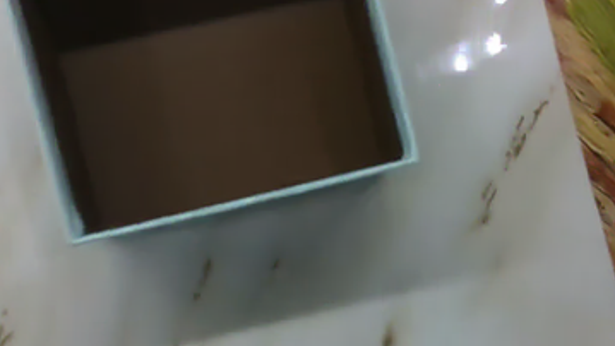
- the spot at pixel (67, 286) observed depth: 37.0 cm
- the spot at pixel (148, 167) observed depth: 37.1 cm
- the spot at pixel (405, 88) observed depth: 38.4 cm
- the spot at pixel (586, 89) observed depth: 39.2 cm
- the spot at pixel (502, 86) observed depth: 38.8 cm
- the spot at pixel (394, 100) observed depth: 32.0 cm
